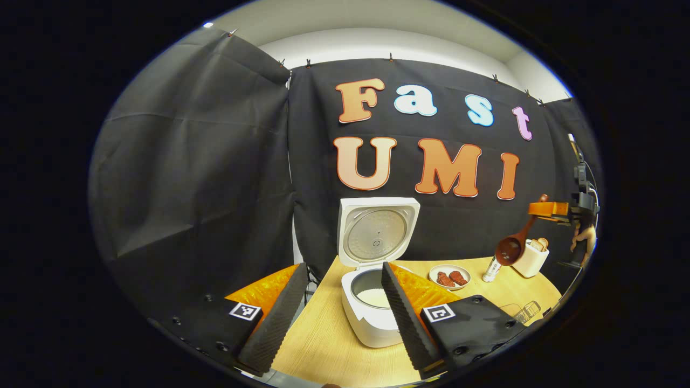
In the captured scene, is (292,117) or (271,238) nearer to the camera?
(271,238)

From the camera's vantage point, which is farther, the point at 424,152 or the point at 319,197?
the point at 319,197

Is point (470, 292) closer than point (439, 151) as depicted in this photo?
Yes

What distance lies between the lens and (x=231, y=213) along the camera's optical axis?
55.7 centimetres

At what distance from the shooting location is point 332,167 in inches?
35.56

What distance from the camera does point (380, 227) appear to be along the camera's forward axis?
0.45 metres

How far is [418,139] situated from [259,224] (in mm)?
902

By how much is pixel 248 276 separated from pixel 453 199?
3.508ft

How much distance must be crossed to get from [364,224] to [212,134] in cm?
62.6

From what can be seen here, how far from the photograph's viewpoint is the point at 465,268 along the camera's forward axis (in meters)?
0.62

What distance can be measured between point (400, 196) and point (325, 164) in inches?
17.25

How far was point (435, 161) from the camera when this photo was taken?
0.76 meters

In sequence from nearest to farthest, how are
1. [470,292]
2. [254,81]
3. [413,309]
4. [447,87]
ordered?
[413,309] → [470,292] → [254,81] → [447,87]

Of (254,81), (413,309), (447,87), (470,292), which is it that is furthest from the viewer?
(447,87)

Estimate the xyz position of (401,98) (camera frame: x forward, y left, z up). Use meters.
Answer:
(0.771, -0.307, 0.600)

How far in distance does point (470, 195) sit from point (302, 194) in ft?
3.04

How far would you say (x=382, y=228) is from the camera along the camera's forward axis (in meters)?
0.45

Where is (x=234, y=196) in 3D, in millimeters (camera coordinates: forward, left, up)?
(575, 434, -5)

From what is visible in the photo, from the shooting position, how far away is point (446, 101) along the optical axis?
2.312 feet

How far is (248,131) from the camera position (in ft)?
2.06

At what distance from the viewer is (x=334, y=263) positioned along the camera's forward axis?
29.71 inches

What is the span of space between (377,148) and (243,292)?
84.3 centimetres

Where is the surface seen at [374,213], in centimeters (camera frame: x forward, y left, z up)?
(42.7, -7.3, -5.3)
